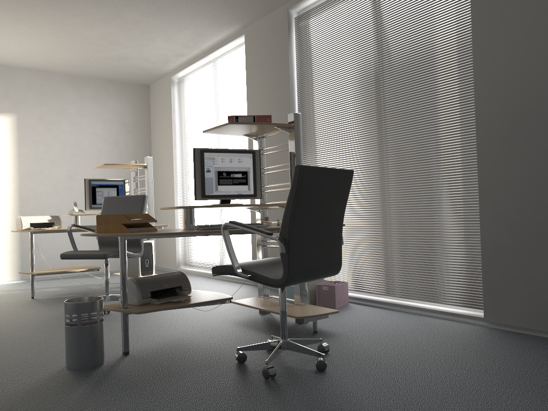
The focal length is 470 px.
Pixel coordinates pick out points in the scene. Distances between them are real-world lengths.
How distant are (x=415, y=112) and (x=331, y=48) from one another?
3.91 feet

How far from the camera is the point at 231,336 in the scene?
3.19 m

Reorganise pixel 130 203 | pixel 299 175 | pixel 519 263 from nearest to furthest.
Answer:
pixel 299 175 → pixel 519 263 → pixel 130 203

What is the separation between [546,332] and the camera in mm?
2932

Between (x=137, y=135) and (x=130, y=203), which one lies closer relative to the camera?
(x=130, y=203)

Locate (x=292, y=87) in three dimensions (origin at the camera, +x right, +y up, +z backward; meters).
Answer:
(0.20, 1.22, -4.92)

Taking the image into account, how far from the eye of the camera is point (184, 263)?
717 centimetres

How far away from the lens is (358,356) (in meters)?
2.66

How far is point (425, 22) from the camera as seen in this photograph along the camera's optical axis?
145 inches

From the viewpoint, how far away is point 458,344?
2.82m

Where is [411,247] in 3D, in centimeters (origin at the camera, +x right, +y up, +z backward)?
(111, -34, -382)

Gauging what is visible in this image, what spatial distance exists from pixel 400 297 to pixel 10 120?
5697 mm

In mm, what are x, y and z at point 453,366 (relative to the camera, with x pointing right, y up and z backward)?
(919, -828, -2436)

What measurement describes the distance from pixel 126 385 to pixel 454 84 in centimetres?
295

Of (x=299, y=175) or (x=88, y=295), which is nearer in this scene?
(x=299, y=175)

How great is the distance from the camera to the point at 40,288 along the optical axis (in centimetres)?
586

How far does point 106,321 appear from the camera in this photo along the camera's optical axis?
3796mm

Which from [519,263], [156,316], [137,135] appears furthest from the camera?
[137,135]

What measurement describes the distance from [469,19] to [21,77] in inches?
233

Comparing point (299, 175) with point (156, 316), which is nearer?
point (299, 175)

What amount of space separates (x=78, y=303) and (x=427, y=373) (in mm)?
1868

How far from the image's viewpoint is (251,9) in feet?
16.5

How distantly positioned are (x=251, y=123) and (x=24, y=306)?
9.87 feet
